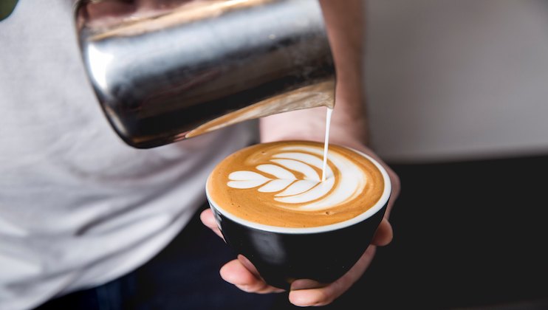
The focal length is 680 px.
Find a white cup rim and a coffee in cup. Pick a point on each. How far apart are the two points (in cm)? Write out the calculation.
White cup rim: pixel (316, 228), depth: about 34.8 cm
Coffee in cup: pixel (298, 208), depth: about 37.3 cm
Difference in the image plane: about 1.2 cm
Depth difference = 37.3 - 34.8 = 2.5 cm
Straight-line distance = sqrt(difference in the image plane^2 + depth difference^2) = sqrt(1.2^2 + 2.5^2) = 2.8 cm
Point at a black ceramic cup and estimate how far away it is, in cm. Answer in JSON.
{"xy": [302, 243], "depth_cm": 35.0}
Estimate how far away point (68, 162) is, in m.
0.461
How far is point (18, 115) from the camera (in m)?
0.440
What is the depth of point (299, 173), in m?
0.406
